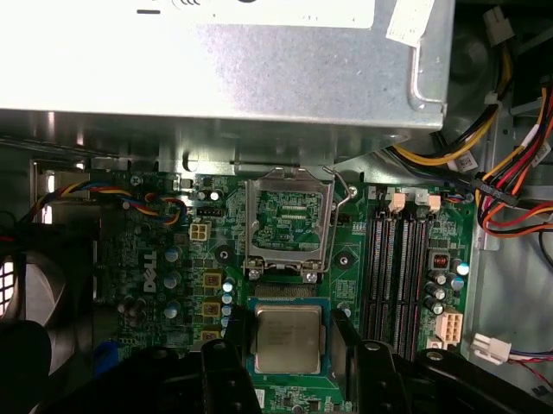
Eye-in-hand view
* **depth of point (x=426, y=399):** 4 in
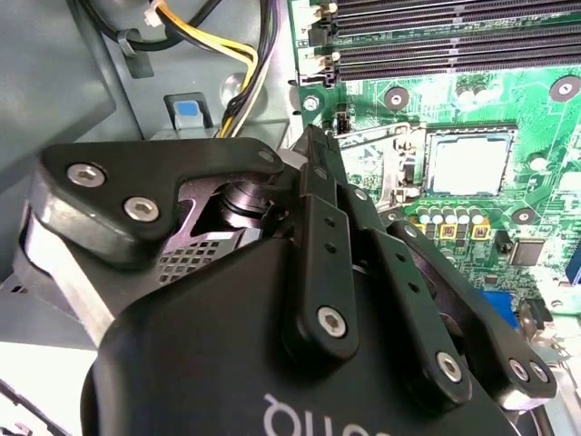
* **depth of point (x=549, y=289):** 9 in
